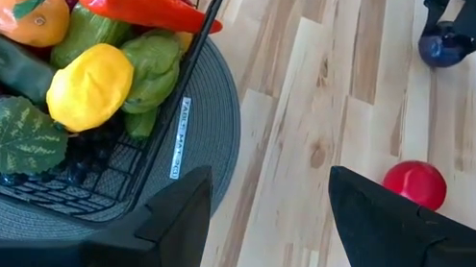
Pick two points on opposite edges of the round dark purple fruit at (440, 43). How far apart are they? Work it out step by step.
True span ~ 6.2 cm
Edge pixels: (428, 31), (458, 61)
Span in the image = sqrt((458 - 428)**2 + (61 - 31)**2) = 42 px
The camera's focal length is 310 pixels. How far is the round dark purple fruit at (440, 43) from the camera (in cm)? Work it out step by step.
Depth = focal length * true span / span in the image = 310 * 6.2 / 42 = 45.8 cm
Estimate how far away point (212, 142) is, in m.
0.36
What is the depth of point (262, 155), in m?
0.37
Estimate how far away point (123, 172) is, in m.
0.32
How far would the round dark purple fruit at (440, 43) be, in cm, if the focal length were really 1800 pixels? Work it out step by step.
Depth = focal length * true span / span in the image = 1800 * 6.2 / 42 = 265.7 cm
